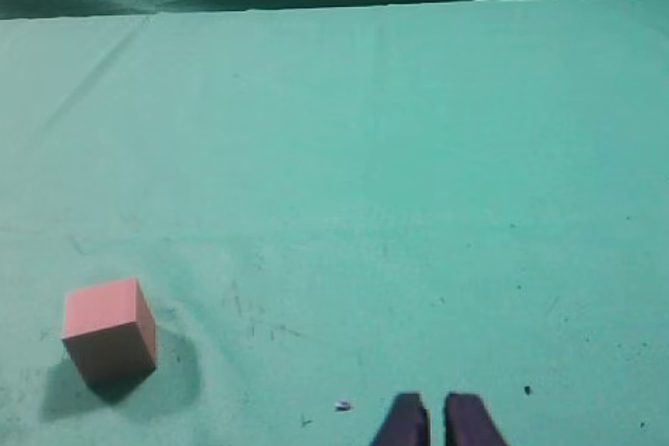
Give me the range from the camera to the cube block. Answer in centimeters. -> 30.2 cm
Which way should I jog the tool to line it up with the cube block, left or right? -> left
